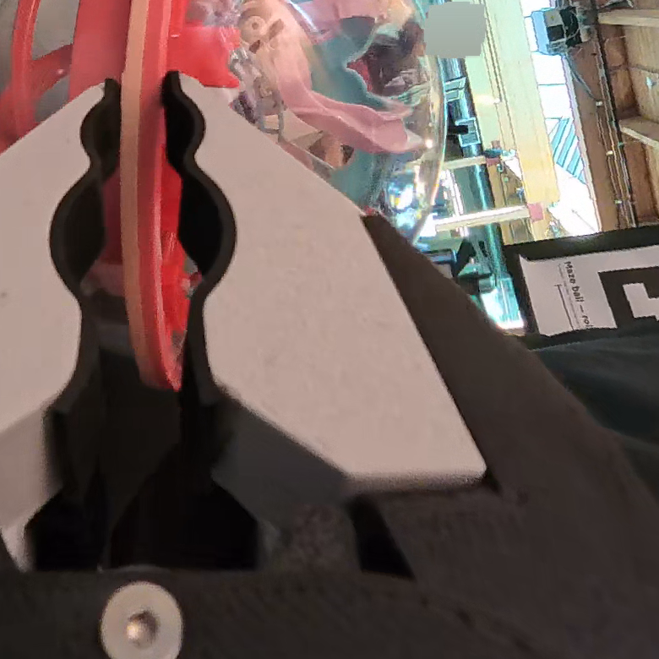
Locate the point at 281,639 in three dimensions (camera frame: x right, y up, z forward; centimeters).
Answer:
(-0.4, -2.1, 5.6)

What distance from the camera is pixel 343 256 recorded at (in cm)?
9.2

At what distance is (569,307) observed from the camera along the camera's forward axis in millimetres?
891

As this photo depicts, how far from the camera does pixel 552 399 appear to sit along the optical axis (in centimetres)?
8.2

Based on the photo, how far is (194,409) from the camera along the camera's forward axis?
0.253ft

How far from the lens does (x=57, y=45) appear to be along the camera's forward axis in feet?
0.490

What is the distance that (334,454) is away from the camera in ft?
0.236

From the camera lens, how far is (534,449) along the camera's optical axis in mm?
77

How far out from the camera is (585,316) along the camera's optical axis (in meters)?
0.885

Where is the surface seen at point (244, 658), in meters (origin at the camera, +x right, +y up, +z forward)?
(-0.007, -0.022, 0.055)

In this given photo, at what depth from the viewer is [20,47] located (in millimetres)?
144
